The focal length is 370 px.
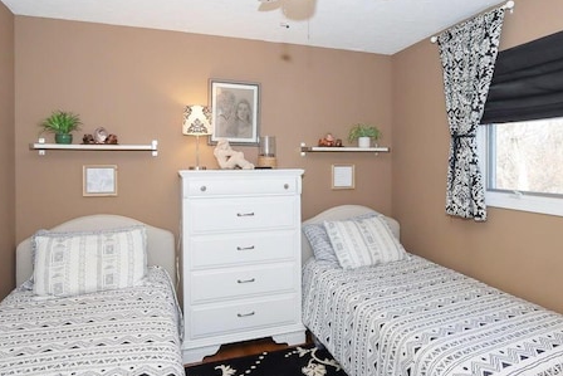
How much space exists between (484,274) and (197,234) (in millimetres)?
2044

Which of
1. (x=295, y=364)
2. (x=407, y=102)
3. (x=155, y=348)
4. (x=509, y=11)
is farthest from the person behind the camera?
(x=407, y=102)

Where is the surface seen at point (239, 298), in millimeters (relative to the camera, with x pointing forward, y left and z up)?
(2767, 295, -794)

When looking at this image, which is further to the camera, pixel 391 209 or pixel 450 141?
pixel 391 209

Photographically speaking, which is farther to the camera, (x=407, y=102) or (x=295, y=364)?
(x=407, y=102)

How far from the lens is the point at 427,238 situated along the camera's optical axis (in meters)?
3.10

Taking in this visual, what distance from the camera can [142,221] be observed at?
2.96 m

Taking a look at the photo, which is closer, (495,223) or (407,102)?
(495,223)

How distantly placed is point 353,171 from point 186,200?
1.60 m

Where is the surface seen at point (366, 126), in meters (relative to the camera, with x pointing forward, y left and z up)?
(3.44, -0.82, 0.60)

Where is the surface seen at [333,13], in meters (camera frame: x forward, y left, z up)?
(2.48, -0.37, 1.23)

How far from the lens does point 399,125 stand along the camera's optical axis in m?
3.43

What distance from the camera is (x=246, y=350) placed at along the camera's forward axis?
113 inches

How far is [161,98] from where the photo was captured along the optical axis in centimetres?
292

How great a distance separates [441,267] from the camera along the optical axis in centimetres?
282

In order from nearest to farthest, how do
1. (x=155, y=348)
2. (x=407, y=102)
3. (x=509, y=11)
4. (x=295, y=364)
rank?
(x=155, y=348), (x=509, y=11), (x=295, y=364), (x=407, y=102)

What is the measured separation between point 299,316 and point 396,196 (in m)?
1.45

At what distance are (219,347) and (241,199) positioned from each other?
1.09 metres

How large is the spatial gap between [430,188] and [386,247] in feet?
2.10

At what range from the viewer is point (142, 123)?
2.91 m

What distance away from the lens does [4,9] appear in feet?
8.08

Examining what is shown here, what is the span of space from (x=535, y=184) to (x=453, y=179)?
21.4 inches

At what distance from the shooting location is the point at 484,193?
247cm
